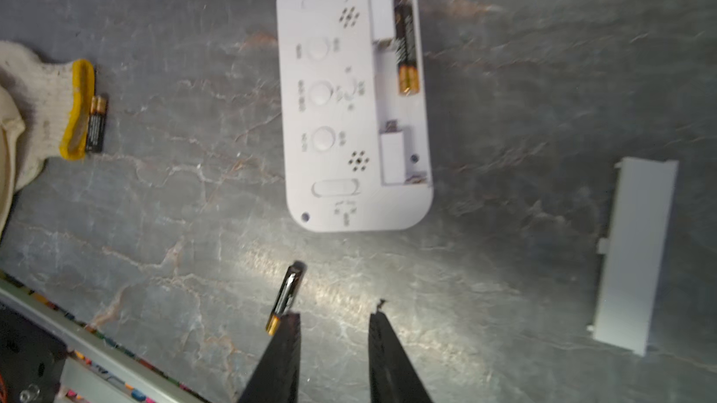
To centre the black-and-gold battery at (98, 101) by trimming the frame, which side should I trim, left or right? Right
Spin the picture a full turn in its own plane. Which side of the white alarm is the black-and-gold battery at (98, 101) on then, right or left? Left
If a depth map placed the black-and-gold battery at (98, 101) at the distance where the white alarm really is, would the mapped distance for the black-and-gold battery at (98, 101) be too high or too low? Too low
